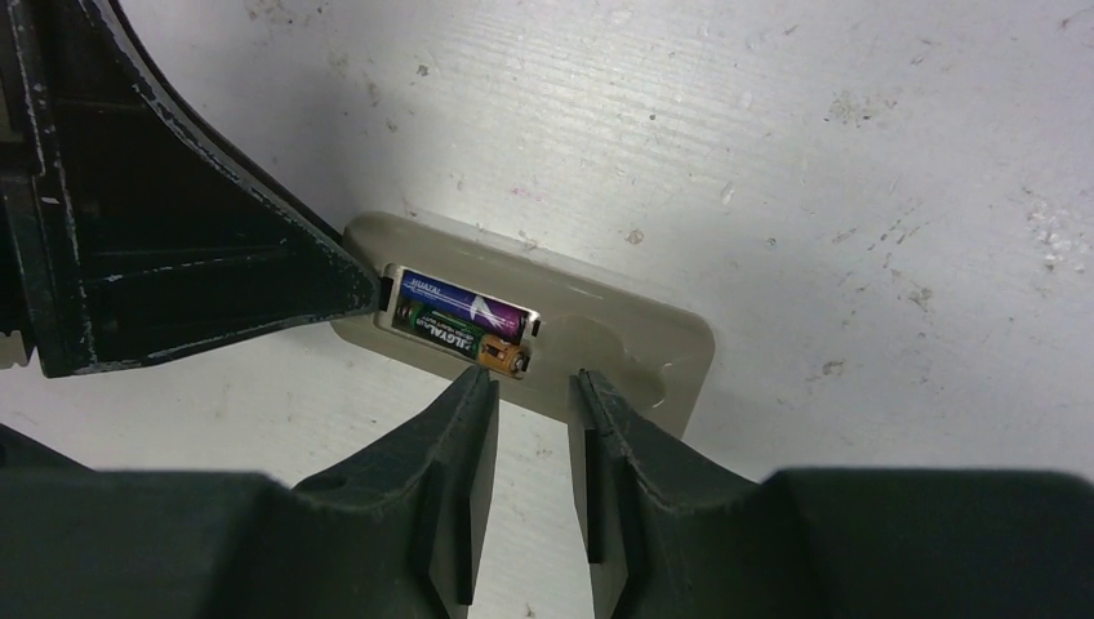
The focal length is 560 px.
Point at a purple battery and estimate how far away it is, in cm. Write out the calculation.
Position in the image: (468, 306)
Opposite edges: (402, 278), (523, 328)
Size in the image = √((523 − 402)² + (328 − 278)²) = 131 px
Actual size ≈ 4.4 cm
Depth = focal length × actual size / size in the image = 560 × 4.4 / 131 = 18.8 cm
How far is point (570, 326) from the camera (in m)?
0.18
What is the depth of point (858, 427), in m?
0.18
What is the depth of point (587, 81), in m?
0.18
